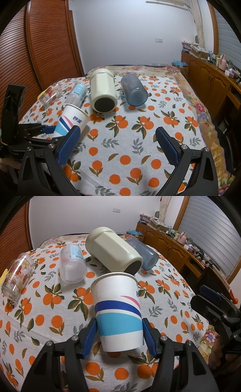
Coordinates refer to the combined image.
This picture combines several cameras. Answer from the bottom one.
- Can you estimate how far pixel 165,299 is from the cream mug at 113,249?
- 16.4 centimeters
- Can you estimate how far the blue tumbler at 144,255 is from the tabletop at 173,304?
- 14.5 centimeters
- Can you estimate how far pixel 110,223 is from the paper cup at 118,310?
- 220.6 centimeters
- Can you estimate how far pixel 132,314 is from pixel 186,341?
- 16.2 centimeters
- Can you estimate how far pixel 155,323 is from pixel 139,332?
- 8.4 centimeters
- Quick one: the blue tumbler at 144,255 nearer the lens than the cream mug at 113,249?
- nope
